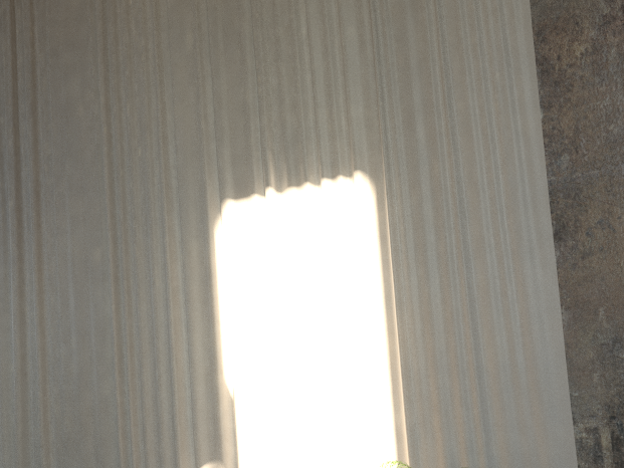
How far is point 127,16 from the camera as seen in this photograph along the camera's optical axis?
36.7 ft

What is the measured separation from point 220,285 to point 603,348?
420 cm

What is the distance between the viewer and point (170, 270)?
1018cm

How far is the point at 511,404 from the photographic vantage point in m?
8.13

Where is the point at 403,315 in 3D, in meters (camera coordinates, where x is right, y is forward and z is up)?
(0.91, 8.81, -0.81)

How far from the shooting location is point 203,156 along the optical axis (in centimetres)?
1027

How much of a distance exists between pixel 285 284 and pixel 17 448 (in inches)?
158

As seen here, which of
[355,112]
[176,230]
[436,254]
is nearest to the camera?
[436,254]

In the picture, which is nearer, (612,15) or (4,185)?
(612,15)

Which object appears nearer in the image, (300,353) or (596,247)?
(596,247)

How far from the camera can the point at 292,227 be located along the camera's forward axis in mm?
9600

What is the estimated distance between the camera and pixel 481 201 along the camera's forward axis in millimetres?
8683

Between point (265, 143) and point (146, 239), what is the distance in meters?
1.85

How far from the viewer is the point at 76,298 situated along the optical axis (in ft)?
35.2

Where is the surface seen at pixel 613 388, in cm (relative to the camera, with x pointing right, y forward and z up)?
(278, 789, -140)

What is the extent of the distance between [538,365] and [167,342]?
4.24 metres

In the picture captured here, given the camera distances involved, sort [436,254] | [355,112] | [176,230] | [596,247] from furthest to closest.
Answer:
[176,230], [355,112], [436,254], [596,247]

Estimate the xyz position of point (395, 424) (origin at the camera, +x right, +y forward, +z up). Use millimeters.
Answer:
(827, 8649, -1886)

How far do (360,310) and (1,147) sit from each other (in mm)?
5458

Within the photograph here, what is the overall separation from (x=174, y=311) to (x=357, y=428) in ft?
8.55

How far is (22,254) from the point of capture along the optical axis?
11.3m

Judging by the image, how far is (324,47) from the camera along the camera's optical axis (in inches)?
389

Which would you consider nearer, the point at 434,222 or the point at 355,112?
the point at 434,222
